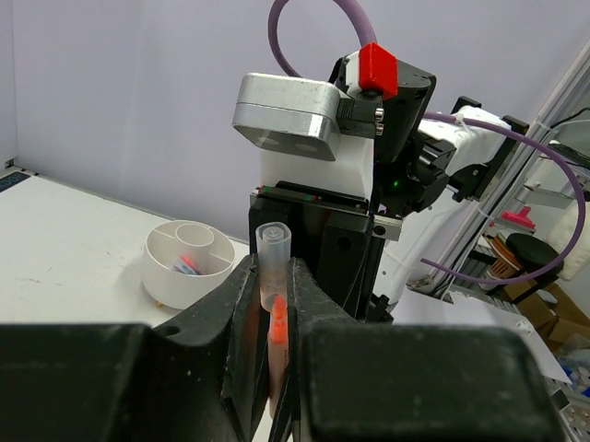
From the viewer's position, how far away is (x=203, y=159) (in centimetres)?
80.2

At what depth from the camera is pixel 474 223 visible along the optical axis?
820 mm

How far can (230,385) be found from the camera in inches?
2.83

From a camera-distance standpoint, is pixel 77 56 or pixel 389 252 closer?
pixel 389 252

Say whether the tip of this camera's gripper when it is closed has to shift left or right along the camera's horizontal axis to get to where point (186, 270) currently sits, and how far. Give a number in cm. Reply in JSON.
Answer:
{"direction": "left", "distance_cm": 15.0}

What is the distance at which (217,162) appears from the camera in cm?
80.4

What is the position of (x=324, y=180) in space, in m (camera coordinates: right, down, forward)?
(0.018, -0.022, 0.180)

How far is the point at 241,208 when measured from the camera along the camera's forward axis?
854 mm

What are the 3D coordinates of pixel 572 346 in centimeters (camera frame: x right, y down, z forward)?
(161.1, 69.4, 203.1)

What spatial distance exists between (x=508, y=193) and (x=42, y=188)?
990 mm

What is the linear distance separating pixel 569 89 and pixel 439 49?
0.838ft

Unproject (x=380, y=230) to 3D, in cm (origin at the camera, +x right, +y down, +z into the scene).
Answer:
(4.7, 0.3, 18.6)

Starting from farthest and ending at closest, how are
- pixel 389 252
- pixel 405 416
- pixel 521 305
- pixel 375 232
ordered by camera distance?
pixel 521 305, pixel 389 252, pixel 375 232, pixel 405 416

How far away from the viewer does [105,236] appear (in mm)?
698

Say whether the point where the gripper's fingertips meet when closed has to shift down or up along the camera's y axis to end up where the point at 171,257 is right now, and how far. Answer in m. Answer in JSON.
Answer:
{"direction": "down", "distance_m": 0.036}

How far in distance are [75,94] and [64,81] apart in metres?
0.029

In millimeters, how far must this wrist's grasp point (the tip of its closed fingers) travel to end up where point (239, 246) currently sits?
673

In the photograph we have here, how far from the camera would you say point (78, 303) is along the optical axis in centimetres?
55.1

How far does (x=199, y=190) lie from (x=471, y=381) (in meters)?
0.841

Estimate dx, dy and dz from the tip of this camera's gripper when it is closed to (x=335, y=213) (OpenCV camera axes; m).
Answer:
(0.028, -0.022, 0.023)

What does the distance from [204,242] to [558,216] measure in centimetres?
207.5

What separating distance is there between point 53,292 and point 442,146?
22.70 inches

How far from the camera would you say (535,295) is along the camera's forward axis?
2.141m

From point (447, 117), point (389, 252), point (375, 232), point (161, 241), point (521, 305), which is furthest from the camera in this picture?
point (521, 305)

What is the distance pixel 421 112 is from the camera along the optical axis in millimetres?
250

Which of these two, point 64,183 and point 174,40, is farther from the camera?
point 64,183

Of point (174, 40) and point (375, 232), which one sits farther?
point (174, 40)
